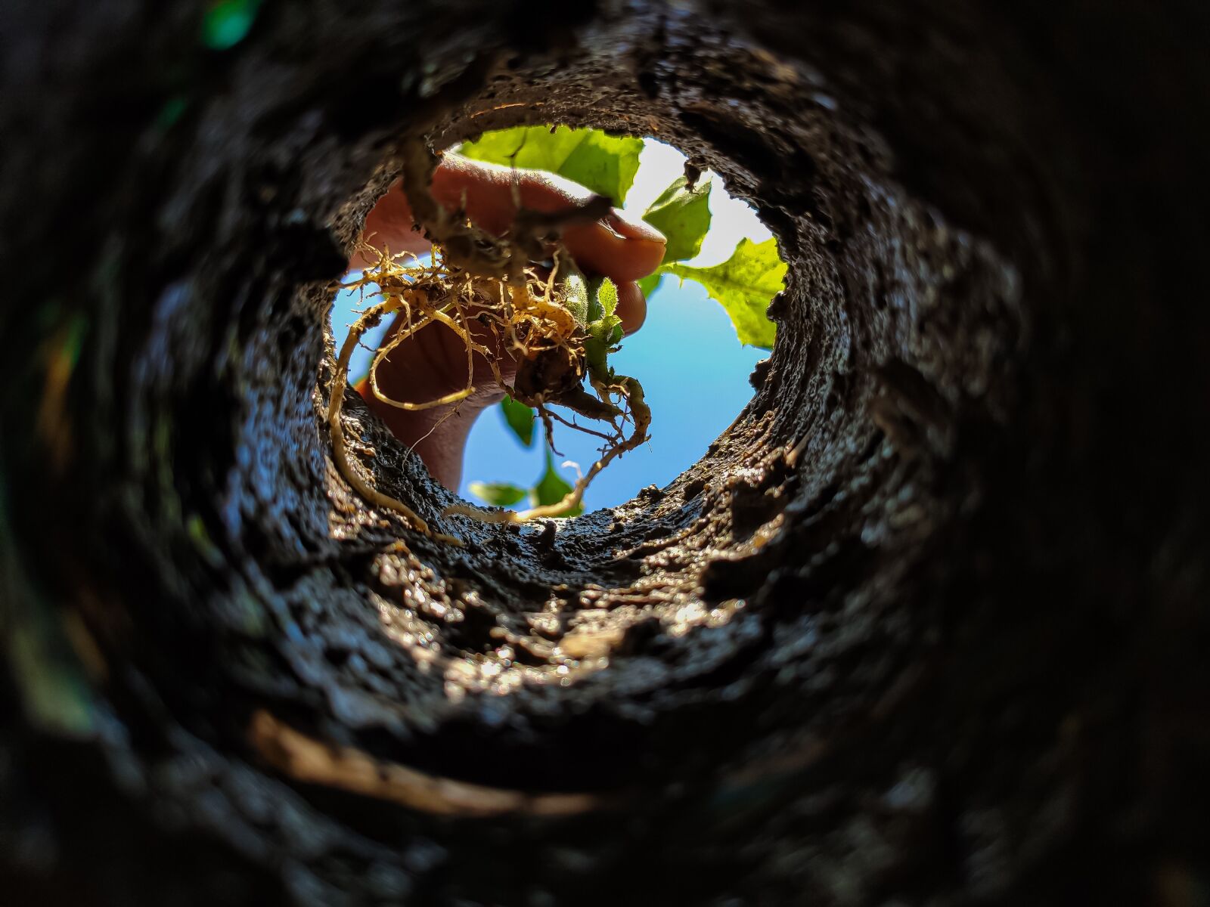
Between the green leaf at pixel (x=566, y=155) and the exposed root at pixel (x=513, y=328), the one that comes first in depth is the exposed root.
